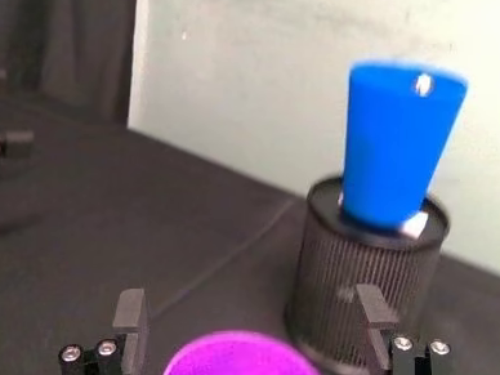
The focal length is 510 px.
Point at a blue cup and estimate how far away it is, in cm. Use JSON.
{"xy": [402, 111], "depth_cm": 25.1}
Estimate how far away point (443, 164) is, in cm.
73.5
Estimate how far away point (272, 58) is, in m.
0.861
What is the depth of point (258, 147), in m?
0.921
